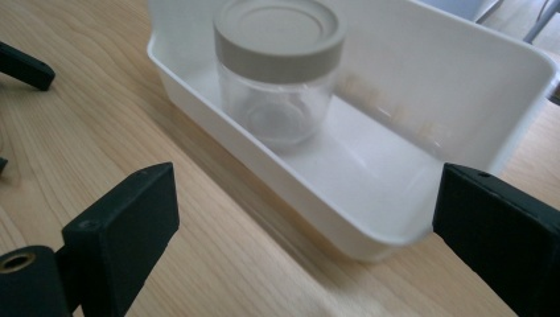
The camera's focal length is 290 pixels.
measured depth of the grey screw lid (millimetres): 156
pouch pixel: Pouch not visible.
